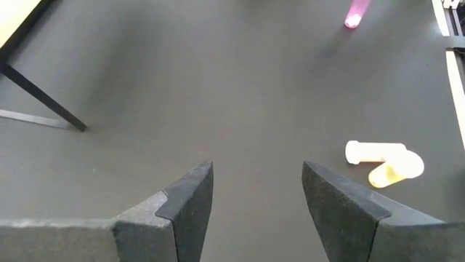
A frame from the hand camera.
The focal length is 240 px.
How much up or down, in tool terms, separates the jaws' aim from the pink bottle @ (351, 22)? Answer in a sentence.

Jog 9.7 centimetres up.

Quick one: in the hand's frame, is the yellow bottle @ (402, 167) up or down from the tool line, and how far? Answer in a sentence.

It's 5.3 centimetres down in the gripper's frame.

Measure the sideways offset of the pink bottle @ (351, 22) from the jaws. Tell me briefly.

From here, 18.6 centimetres right.

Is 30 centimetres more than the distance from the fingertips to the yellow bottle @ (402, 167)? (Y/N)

Y

